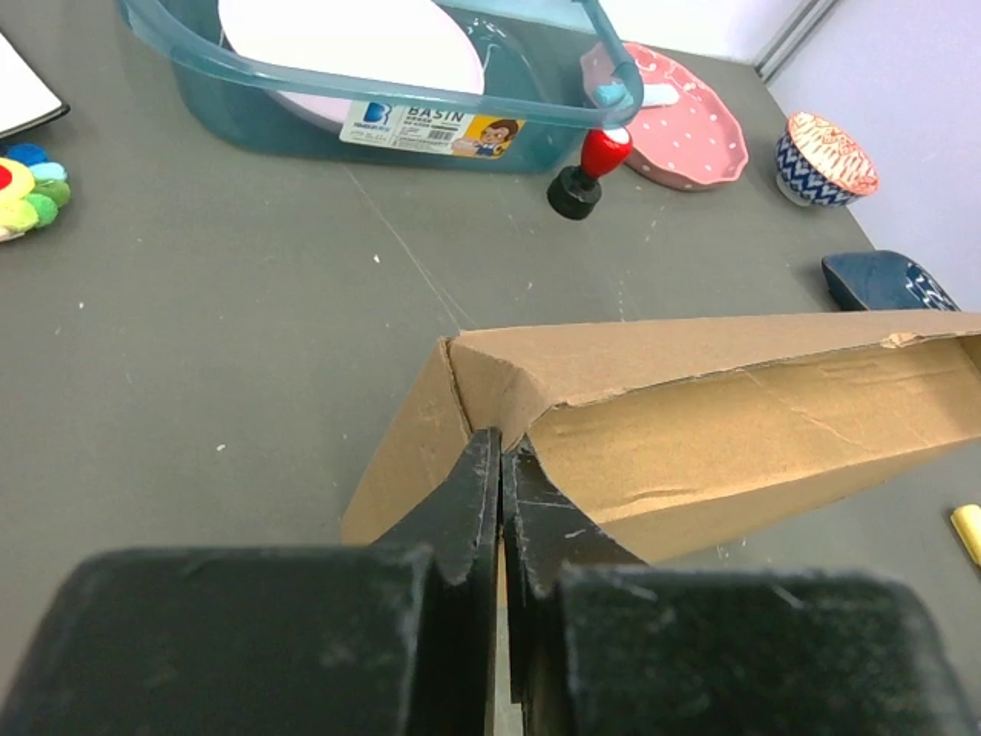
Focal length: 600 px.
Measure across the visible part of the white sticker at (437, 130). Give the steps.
Real size ≈ 12.3 cm
Endpoints: (345, 119), (513, 140)
Apparent size = sqrt((513 - 345)^2 + (140 - 119)^2) = 169 px
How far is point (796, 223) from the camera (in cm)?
63.1
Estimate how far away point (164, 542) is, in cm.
27.6
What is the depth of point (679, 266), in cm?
52.1
